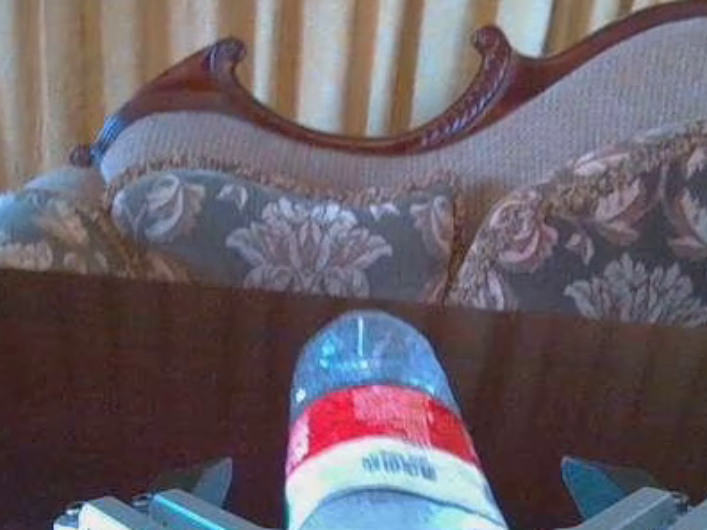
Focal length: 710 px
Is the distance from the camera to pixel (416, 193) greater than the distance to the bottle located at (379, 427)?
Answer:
yes
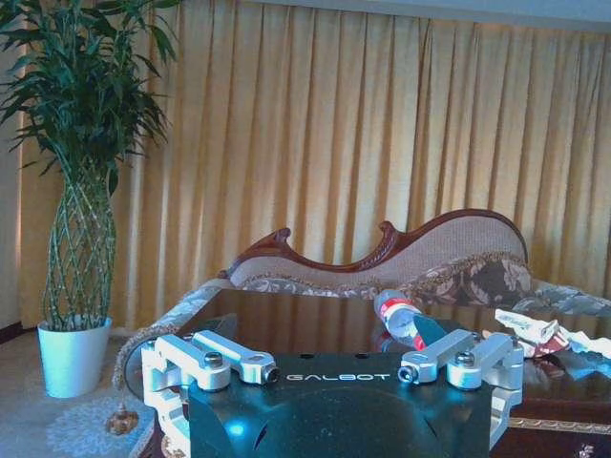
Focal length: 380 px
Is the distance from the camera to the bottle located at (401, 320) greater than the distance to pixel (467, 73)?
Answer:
no
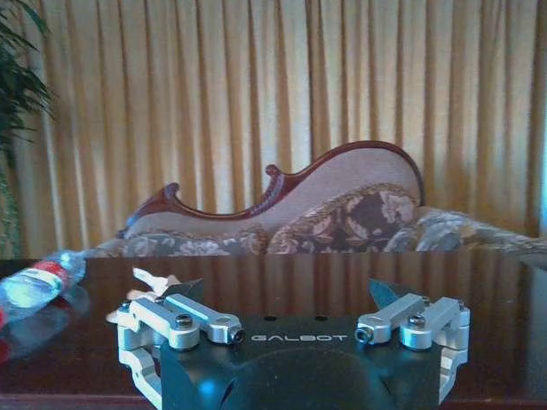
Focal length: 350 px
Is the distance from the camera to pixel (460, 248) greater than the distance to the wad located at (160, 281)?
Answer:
yes
